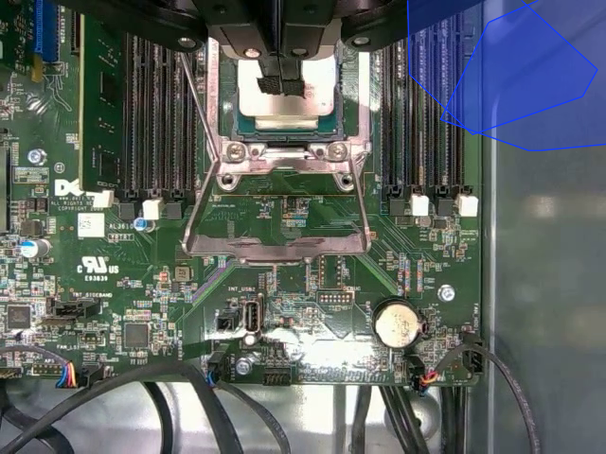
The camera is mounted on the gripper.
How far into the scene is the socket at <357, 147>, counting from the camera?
6.8 inches.
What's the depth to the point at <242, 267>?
7.0 inches.
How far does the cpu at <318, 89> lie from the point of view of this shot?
6.6 inches.
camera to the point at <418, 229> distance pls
7.0 inches.
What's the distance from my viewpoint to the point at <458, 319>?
6.9 inches.
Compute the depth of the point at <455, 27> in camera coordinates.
6.8 inches.
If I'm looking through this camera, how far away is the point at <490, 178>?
6.6 inches.
